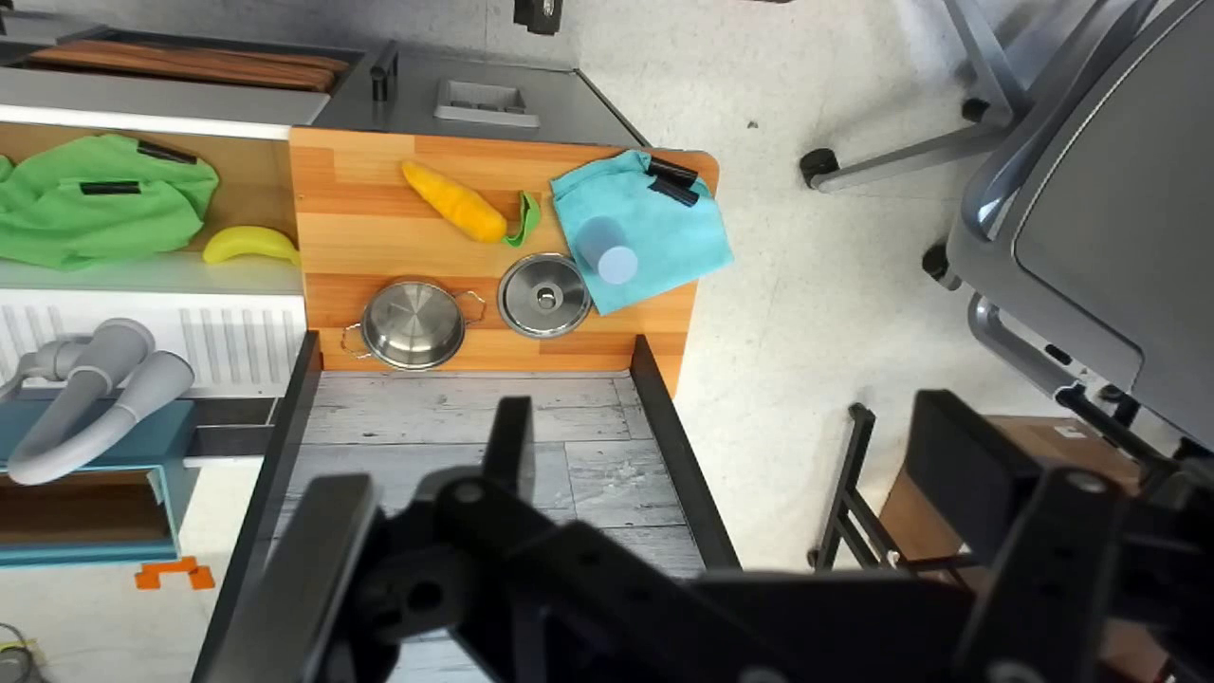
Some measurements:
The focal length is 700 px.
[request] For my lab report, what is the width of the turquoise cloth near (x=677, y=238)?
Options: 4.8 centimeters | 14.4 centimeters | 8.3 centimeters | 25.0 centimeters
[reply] 14.4 centimeters
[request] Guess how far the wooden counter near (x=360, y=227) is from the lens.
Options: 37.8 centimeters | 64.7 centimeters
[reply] 64.7 centimeters
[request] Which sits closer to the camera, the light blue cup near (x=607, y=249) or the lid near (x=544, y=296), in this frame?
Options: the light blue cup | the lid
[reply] the light blue cup
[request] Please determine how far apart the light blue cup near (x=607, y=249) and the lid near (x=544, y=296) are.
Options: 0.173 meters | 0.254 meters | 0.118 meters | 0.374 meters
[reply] 0.118 meters
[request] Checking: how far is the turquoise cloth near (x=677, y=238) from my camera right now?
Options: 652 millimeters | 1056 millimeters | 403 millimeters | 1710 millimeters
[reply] 652 millimeters
